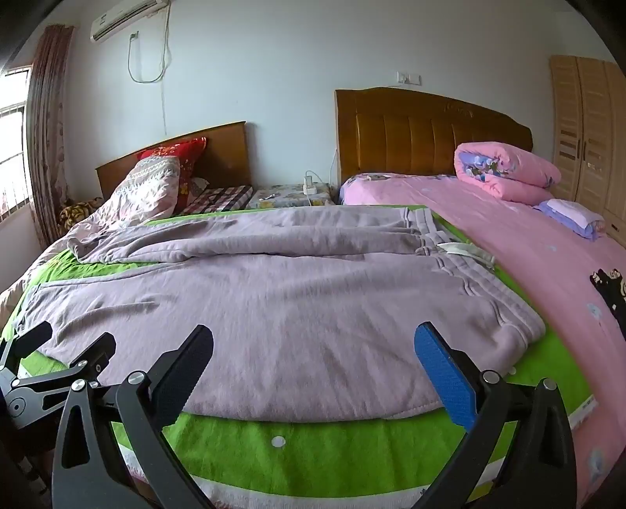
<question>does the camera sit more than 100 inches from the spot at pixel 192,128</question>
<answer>nope</answer>
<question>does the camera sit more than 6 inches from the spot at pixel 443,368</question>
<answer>nope</answer>
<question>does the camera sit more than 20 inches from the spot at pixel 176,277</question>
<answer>nope</answer>
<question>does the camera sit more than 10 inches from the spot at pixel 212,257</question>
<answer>yep</answer>
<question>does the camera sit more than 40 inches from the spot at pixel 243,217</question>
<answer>nope</answer>
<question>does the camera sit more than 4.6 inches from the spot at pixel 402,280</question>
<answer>yep</answer>
